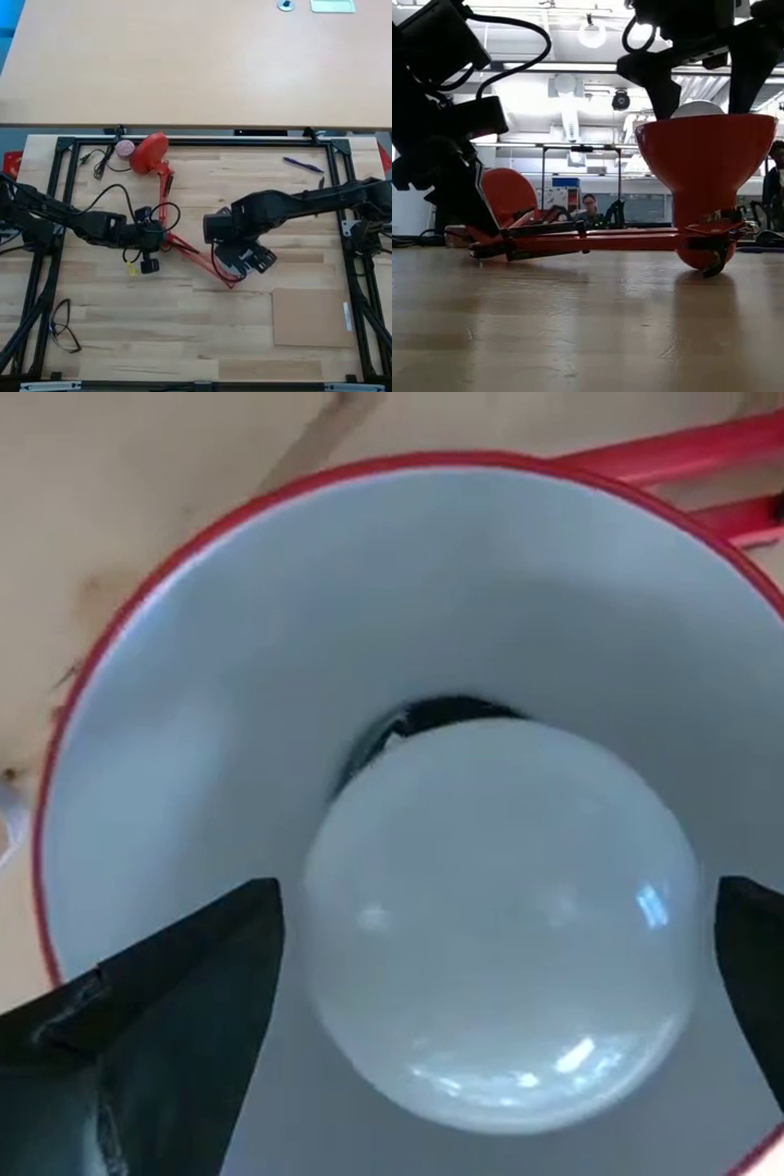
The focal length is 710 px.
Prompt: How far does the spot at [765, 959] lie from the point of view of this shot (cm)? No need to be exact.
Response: 9

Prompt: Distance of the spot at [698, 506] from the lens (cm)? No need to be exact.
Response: 21

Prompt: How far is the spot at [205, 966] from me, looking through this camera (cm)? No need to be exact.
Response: 8

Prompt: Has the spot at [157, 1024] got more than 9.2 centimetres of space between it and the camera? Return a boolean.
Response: False

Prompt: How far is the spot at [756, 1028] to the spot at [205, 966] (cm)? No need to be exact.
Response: 7

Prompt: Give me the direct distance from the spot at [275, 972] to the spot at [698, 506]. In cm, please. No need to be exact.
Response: 19

